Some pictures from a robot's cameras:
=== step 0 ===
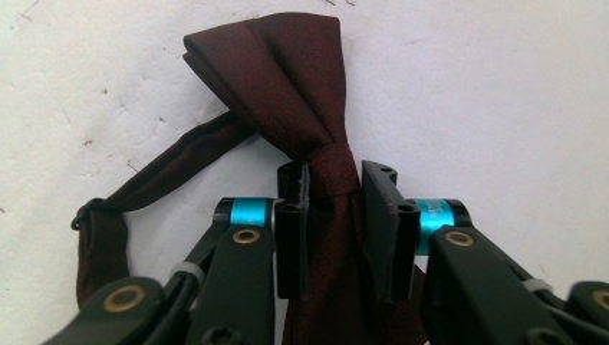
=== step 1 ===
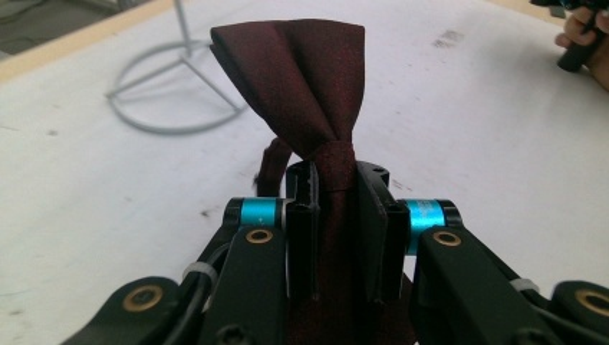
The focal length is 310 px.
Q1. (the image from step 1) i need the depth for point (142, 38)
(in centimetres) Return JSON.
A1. {"estimate_cm": 34.3}

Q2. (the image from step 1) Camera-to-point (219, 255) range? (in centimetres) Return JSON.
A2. {"estimate_cm": 7.4}

